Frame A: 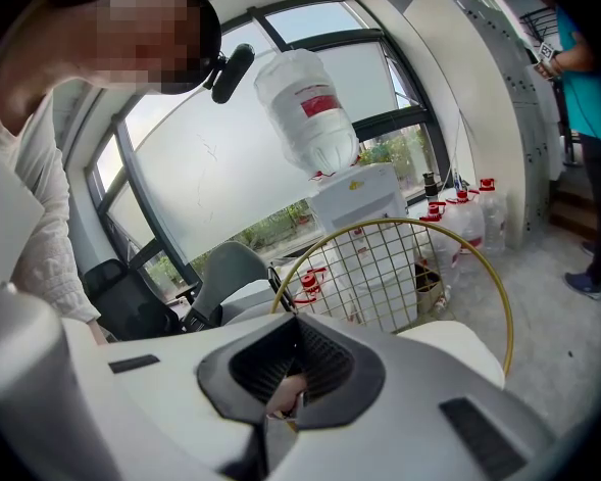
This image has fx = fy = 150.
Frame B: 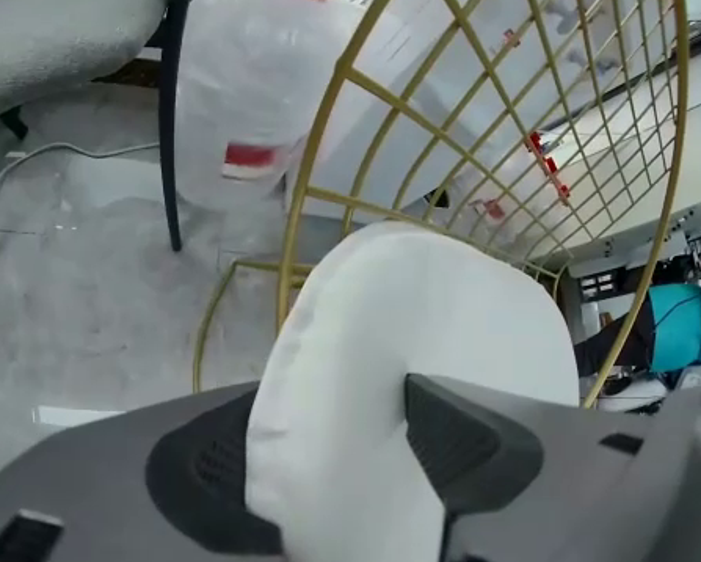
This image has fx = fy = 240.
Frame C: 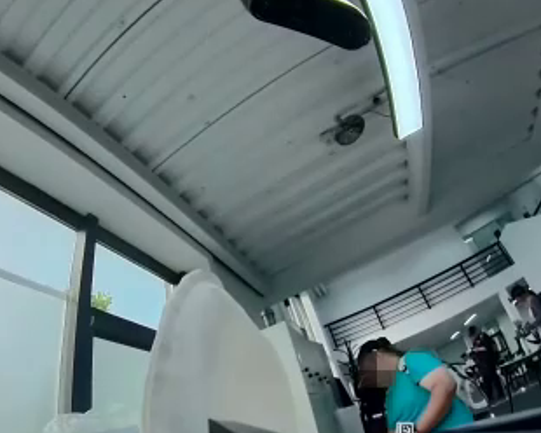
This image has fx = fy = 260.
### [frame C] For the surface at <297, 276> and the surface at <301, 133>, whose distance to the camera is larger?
the surface at <297, 276>

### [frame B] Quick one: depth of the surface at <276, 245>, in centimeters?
54.6 centimetres

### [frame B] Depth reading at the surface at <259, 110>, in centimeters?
24.9 centimetres

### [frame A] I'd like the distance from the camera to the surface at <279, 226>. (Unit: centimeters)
124.1 centimetres

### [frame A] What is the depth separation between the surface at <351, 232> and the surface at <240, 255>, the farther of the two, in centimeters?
30.1 centimetres

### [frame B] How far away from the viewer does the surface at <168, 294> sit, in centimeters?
40.3 centimetres

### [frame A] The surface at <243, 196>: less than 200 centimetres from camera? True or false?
true

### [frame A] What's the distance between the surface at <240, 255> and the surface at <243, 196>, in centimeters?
54.5 centimetres

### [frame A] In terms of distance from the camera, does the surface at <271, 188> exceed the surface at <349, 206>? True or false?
true

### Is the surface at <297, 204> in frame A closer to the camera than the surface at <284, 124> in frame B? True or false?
false

